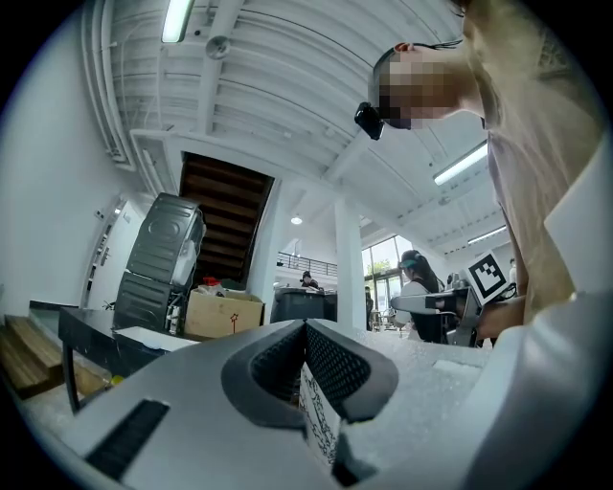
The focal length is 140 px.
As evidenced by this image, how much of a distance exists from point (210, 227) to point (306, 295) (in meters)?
1.978

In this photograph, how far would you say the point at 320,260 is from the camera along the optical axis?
5.894 m

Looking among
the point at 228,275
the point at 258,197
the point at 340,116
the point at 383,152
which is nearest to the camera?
the point at 340,116

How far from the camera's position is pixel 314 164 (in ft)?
6.056

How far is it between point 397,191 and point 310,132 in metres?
1.665

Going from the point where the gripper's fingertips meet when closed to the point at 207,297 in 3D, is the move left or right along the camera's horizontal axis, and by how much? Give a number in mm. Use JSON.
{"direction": "left", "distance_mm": 685}

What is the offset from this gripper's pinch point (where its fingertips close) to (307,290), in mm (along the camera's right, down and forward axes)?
(-1, 424, 1421)

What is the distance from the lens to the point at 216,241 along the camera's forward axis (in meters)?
2.419

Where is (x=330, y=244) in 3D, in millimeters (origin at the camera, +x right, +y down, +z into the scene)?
(1046, -94, 6347)

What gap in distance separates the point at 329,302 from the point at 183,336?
63.91 inches

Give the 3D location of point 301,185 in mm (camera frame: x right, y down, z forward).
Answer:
(-83, -841, 1883)

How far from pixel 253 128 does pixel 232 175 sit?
69.8cm

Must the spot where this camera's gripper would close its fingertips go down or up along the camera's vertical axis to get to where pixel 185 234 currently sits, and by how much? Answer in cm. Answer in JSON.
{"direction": "up", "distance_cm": 16.3}

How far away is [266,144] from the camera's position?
157.0 cm

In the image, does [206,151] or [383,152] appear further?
[383,152]

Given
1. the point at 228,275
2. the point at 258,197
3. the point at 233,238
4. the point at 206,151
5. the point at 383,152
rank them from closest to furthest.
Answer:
the point at 206,151, the point at 383,152, the point at 258,197, the point at 233,238, the point at 228,275

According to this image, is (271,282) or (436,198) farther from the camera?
(436,198)

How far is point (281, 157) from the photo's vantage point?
1618mm

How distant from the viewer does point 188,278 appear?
1233 mm

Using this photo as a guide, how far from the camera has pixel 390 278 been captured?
224.33 inches

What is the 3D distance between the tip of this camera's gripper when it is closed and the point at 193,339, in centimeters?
104.4

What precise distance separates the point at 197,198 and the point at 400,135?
2899 mm

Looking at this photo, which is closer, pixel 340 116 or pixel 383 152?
pixel 340 116

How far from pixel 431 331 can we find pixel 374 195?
2.515 metres

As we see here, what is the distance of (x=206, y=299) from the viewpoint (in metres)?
0.833

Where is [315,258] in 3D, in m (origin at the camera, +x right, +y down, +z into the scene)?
(0.338, 0.502, 5.868)

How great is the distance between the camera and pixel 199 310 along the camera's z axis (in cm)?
79.5
